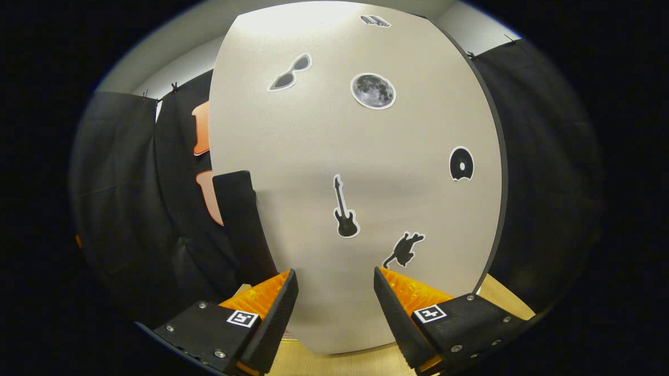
### What's the depth to the pale cabinet door at pixel (357,169)? Use cm.
14.2 centimetres

### Which of the point at (377,316) and the point at (291,223) is at the greater distance from the camera?
the point at (377,316)

### How far into the scene is the point at (399,255), counting from the camera? Use cm.
15.6 centimetres

### Relative to the point at (239,116), how far back does the point at (329,315) sit? Use cm.
2.8 centimetres

### Could you estimate how far the point at (351,130) is from the camera? Use cm.
13.9 centimetres

